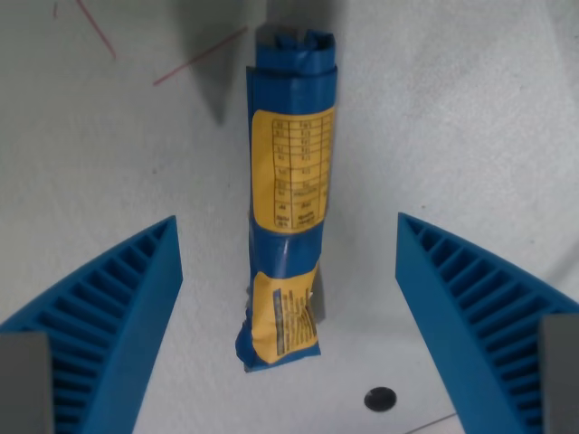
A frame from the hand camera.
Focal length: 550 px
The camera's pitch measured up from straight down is 26 deg.
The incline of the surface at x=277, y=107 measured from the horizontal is 32 deg.
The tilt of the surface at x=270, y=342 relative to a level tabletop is 12 deg.
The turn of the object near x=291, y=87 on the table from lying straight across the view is 89 deg.
